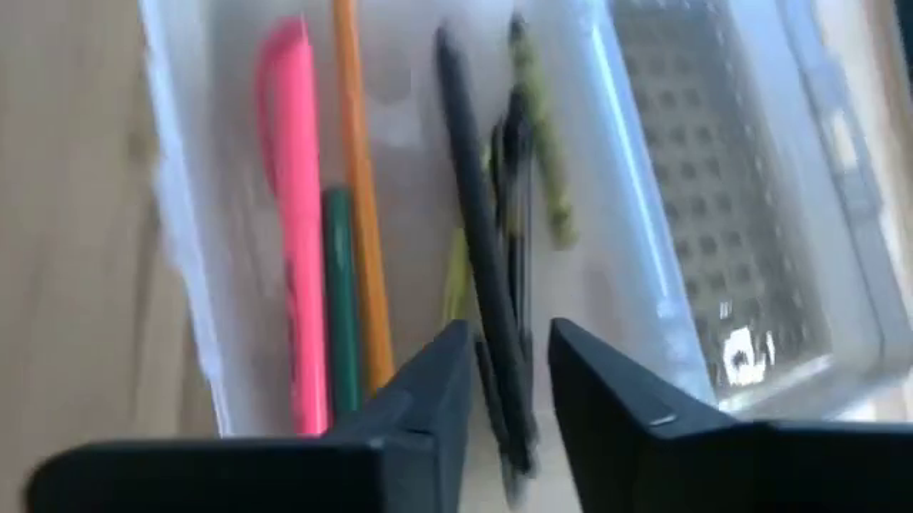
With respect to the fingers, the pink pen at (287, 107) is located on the left.
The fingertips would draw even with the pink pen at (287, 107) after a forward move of 4.7 centimetres.
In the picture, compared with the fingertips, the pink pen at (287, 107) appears higher.
